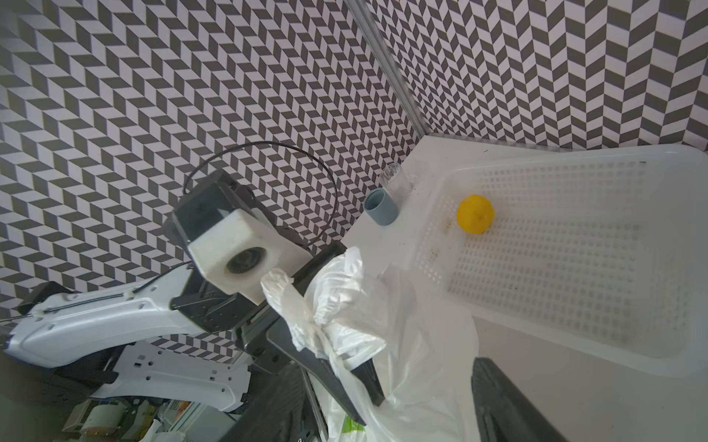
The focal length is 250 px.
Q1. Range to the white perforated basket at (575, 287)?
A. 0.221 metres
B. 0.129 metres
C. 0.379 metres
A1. C

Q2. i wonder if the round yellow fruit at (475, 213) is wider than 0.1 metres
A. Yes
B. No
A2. B

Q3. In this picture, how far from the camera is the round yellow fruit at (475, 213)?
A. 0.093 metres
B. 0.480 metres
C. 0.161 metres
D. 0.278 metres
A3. B

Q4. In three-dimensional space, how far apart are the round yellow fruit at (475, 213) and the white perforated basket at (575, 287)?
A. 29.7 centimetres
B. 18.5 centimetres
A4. B

